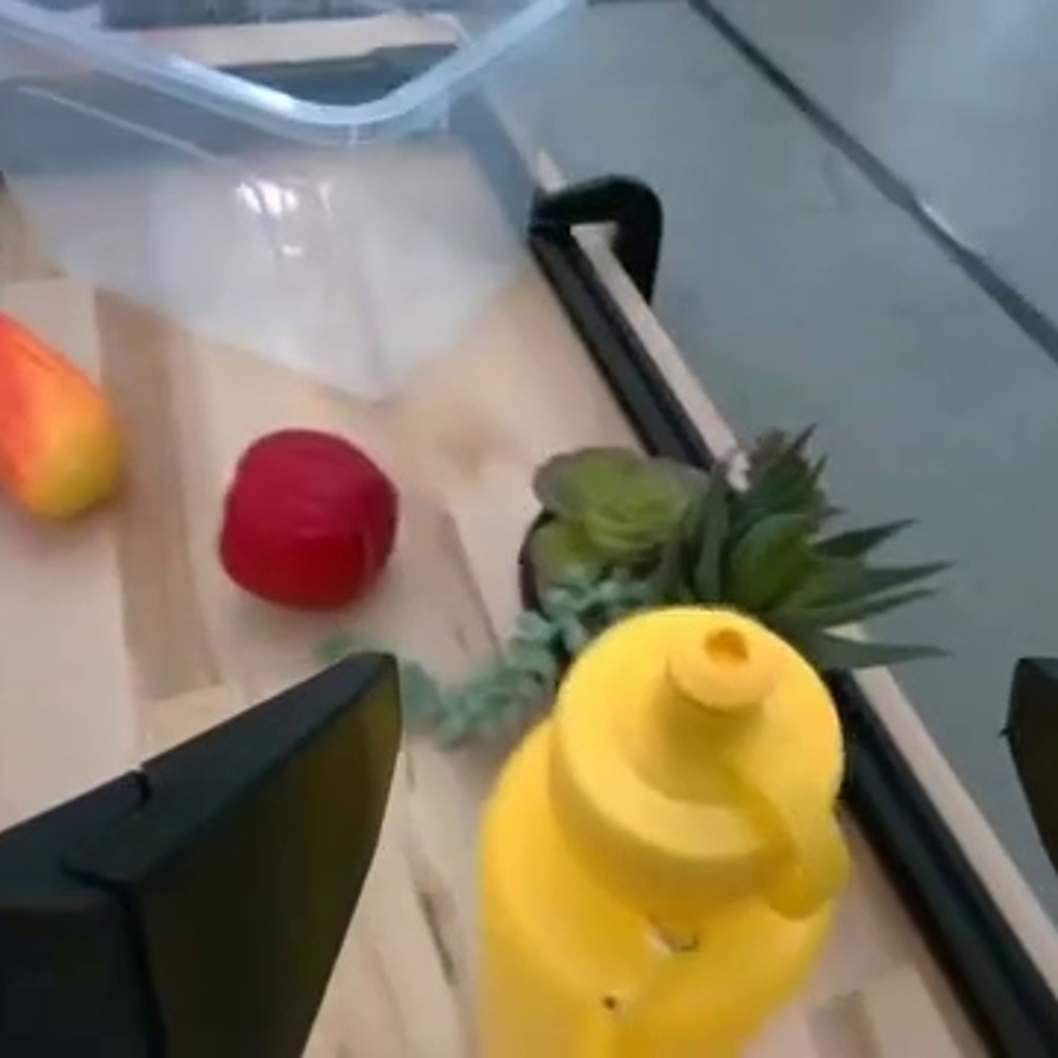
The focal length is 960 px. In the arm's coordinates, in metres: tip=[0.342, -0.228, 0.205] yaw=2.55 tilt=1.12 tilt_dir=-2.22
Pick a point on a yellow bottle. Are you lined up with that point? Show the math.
Yellow bottle: pixel (662, 794)
Where the gripper would land if lowered straight down: (648, 873)
Offset right in the picture ≈ 0.001 m
Offset up in the picture ≈ 0.008 m
Picture right, in the arm's axes = (cos(yaw), sin(yaw)) = (cos(2.55), sin(2.55)) = (-0.830, 0.558)
Picture up, in the arm's axes = (-sin(yaw), cos(yaw)) = (-0.558, -0.830)
Move = offset right · picture right + offset up · picture up = 0.001 · (-0.830, 0.558) + 0.008 · (-0.558, -0.830) = (-0.005, -0.006) m
Target = tip + move = (0.342, -0.228) + (-0.005, -0.006) = (0.337, -0.234) m
Distance to move = √((-0.005)² + (-0.006)²) = 0.008 m
Lined up (within 0.02 m)? 0.008 < 0.02, so yes
